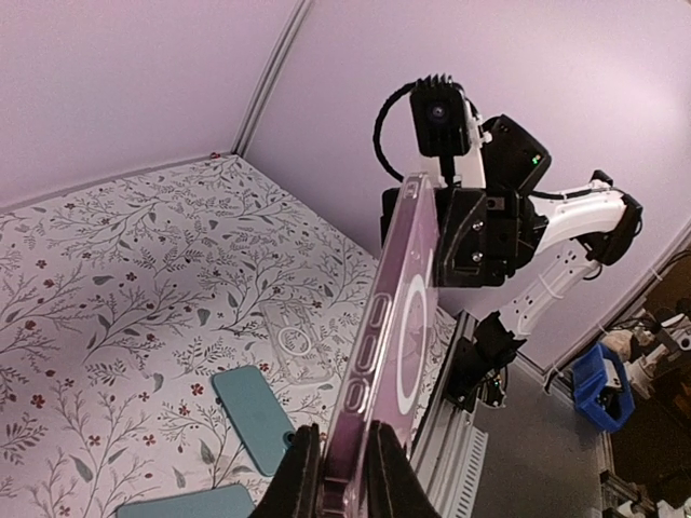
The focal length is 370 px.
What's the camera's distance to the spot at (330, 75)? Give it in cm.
80.6
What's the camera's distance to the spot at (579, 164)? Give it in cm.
64.2
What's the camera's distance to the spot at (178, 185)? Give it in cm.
70.6
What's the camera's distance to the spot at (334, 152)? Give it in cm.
87.1
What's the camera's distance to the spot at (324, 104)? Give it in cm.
83.8
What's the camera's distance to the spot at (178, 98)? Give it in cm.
66.9
